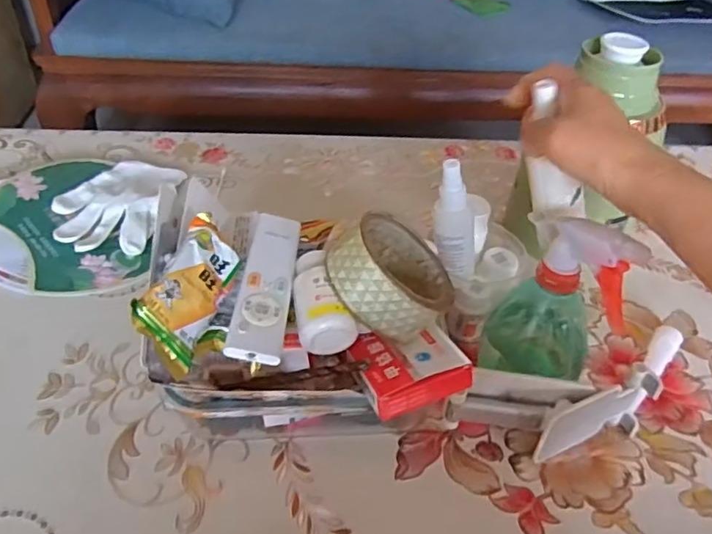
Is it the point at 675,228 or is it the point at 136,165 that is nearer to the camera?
the point at 675,228

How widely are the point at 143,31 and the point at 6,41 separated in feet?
2.330

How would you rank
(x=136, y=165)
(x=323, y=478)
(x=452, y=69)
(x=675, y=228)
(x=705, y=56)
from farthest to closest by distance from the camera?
(x=705, y=56) > (x=452, y=69) > (x=136, y=165) > (x=323, y=478) > (x=675, y=228)

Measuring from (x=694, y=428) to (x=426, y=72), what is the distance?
3.521ft

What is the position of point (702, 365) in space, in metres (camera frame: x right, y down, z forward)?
(0.317, 0.088, 0.536)

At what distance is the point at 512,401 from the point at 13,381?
0.408 m

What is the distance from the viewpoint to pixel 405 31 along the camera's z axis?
146.3 cm

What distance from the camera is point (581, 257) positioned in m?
0.396

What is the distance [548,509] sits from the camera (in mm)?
436

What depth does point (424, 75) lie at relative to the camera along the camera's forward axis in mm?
1372

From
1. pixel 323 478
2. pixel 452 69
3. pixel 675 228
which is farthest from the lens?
pixel 452 69

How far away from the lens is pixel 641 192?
33.0cm

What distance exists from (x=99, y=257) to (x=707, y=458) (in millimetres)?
579

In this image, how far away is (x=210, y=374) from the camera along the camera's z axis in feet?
1.442

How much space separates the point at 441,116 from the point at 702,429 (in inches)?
43.62

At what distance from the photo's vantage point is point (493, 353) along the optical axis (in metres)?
0.471

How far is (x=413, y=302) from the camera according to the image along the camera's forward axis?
0.388 metres

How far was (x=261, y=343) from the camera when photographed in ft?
1.238

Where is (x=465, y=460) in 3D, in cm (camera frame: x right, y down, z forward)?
(8.5, 14.7, 46.1)

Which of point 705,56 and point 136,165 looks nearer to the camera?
point 136,165

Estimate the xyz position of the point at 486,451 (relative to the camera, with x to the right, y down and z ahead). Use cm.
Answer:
(10.3, 14.2, 46.8)

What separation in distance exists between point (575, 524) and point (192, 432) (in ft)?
0.952

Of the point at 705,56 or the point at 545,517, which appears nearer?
the point at 545,517
